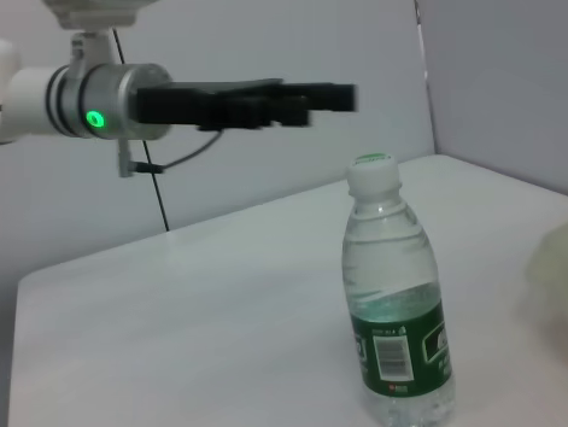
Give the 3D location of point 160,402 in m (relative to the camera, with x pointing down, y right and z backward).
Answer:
(0.146, -0.095, -0.572)

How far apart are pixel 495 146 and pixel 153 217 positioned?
0.445m

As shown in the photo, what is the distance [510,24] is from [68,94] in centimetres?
51.2

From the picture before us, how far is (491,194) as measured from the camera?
0.855m

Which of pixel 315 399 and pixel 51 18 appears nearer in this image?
pixel 315 399

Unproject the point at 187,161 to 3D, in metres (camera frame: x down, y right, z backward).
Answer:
(-0.069, -0.126, -0.950)

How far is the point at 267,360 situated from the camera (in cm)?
59.9

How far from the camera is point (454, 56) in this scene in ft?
3.089

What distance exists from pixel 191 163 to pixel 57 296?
24.4 cm

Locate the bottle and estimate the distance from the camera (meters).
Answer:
(399,313), 0.447 meters

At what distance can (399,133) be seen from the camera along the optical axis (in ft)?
3.403

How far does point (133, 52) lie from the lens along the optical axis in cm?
88.9

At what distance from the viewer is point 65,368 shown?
65.5cm

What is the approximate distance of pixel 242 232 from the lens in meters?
0.900

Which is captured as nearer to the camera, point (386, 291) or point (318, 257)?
point (386, 291)

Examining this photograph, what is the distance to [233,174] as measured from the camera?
3.198 ft

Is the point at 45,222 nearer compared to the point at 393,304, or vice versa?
the point at 393,304

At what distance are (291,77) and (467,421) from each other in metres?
0.587
